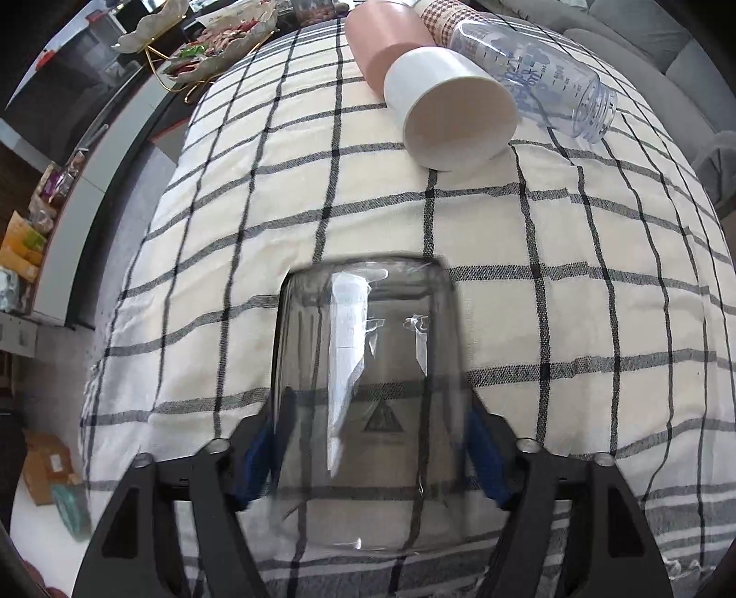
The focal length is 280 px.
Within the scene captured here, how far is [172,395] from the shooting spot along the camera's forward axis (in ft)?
0.468

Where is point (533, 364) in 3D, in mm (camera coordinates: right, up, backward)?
(78, -23, -121)

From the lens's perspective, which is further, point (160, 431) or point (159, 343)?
point (159, 343)

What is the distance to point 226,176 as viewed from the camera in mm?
181

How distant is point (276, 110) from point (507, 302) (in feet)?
0.796

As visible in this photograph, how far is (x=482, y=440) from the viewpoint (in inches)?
3.27

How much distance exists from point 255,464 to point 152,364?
0.143m

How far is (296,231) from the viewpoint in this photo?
157mm

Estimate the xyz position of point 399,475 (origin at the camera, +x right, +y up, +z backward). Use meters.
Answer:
(0.012, -0.071, -0.112)

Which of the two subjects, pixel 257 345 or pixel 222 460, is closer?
pixel 222 460

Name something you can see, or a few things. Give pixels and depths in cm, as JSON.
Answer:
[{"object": "checked cloth", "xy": [574, 322], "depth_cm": 12.2}]

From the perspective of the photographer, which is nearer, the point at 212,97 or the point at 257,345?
the point at 257,345

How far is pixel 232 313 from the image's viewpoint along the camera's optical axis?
152 mm

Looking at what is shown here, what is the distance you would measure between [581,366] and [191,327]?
0.749ft

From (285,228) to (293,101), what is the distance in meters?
0.144

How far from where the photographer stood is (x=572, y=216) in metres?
0.134

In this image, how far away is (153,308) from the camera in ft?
0.539

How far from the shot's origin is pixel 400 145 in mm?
163
